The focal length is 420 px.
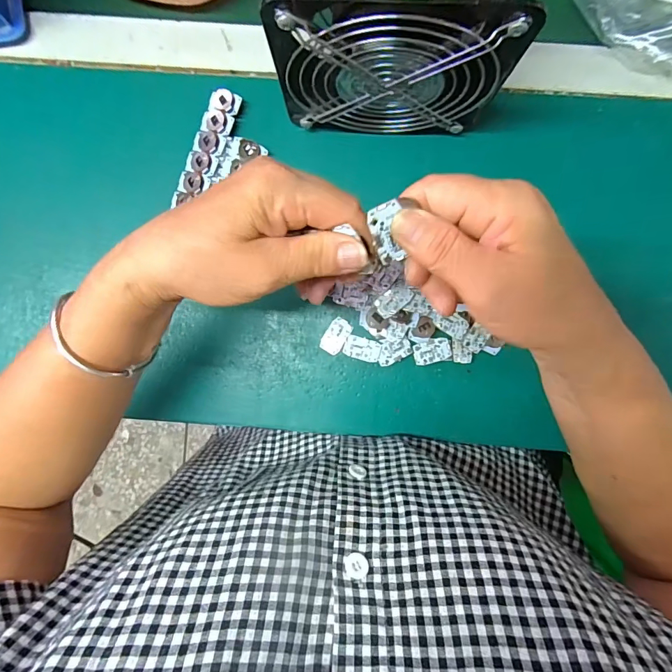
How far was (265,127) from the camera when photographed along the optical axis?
36.2 cm

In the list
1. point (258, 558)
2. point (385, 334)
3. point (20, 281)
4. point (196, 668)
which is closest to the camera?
point (196, 668)

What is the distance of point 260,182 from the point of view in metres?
0.19

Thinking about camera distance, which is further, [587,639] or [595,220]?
[595,220]

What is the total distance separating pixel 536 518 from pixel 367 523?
174 mm

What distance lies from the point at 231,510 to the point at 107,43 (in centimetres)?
39.3

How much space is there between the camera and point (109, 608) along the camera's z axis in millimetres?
191

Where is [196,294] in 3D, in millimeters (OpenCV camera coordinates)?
(-69, -20, 206)

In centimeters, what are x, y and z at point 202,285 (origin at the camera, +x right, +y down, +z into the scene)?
(-6.4, -2.4, 20.3)

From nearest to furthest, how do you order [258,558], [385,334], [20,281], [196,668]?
[196,668], [258,558], [385,334], [20,281]

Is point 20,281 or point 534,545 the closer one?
point 534,545

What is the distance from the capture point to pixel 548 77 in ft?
1.15

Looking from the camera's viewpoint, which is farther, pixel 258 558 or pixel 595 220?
pixel 595 220

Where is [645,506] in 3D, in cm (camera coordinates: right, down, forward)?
(17.6, 9.7, 24.0)

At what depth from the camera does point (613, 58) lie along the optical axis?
0.35 meters

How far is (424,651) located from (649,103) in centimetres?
43.1

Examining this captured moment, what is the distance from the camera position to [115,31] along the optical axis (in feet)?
1.18

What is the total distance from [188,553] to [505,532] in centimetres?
16.8

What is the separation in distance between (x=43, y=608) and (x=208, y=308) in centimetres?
22.4

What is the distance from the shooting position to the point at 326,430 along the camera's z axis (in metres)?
0.36

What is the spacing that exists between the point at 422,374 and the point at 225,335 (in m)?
0.17

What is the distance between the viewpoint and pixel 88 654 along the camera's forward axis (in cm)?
17.4

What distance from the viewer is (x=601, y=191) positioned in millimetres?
357
